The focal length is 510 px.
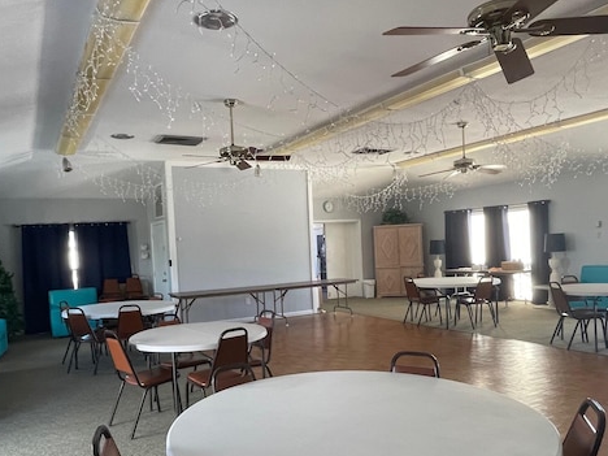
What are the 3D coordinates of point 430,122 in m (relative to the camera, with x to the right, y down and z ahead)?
(1.58, -1.31, 6.59)

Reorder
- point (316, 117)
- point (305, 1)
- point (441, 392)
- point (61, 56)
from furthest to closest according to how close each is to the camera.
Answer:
point (316, 117) → point (61, 56) → point (305, 1) → point (441, 392)

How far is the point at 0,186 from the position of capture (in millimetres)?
8151

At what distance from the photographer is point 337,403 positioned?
6.32 ft

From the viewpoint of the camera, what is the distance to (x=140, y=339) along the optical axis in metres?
3.64

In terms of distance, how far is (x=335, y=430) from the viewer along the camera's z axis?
5.39 feet

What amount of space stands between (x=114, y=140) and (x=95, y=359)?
2.79 meters

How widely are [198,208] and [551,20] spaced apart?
671 centimetres

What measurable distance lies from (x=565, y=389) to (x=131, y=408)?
367 centimetres

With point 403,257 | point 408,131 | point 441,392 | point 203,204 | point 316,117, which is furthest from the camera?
point 403,257

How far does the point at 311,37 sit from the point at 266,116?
217 cm

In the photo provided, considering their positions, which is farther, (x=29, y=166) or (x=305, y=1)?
(x=29, y=166)

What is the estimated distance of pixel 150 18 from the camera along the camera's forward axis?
321 cm

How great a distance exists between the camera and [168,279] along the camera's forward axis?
331 inches

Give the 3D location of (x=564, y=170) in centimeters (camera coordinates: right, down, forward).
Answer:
(458, -99, 936)

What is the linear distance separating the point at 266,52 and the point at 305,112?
1862mm

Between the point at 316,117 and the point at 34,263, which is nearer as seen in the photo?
the point at 316,117

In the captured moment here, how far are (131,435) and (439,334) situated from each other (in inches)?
191

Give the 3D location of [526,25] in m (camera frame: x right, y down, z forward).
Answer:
(1.02, -0.93, 2.46)

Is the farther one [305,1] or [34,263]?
[34,263]

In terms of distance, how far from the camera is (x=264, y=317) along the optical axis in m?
4.30

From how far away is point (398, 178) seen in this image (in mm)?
11005

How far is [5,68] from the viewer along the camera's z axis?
3484 mm
